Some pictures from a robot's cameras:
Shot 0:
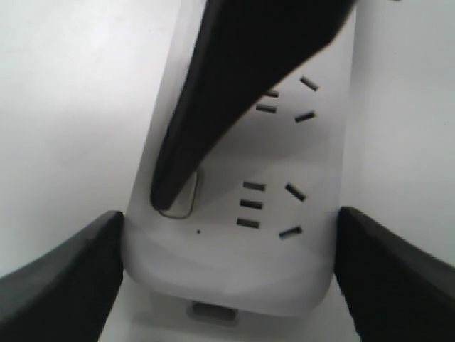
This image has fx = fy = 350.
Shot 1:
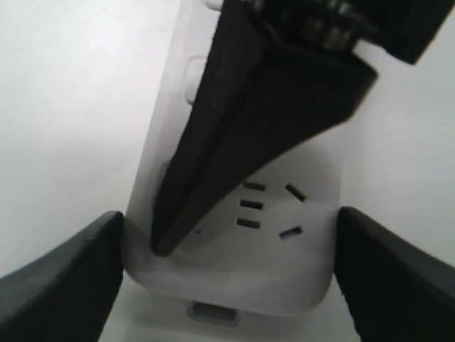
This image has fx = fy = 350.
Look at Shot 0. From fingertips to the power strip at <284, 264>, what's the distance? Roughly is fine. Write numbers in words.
two centimetres
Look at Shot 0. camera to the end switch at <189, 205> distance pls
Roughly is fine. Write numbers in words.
eleven centimetres
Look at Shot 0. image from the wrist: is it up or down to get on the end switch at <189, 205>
up
